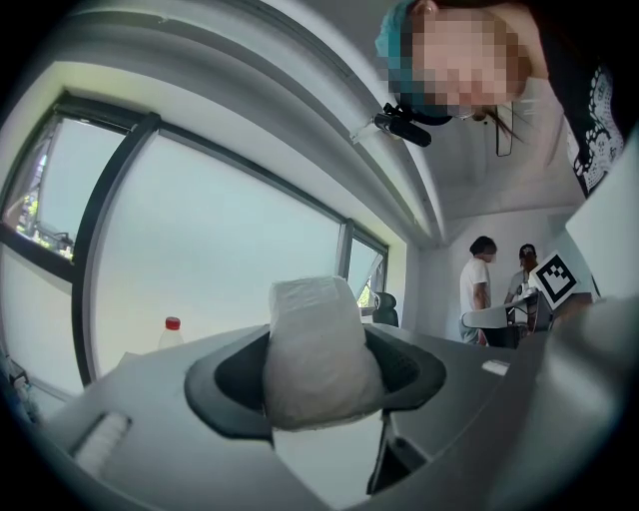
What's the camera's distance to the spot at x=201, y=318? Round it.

0.65 meters.

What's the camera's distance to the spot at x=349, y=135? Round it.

0.76 meters.

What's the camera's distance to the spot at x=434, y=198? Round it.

1.11 meters.

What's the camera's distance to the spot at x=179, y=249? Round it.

0.60 meters.

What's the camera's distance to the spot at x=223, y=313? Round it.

0.73 meters.

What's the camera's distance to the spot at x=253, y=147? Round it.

0.69 meters.

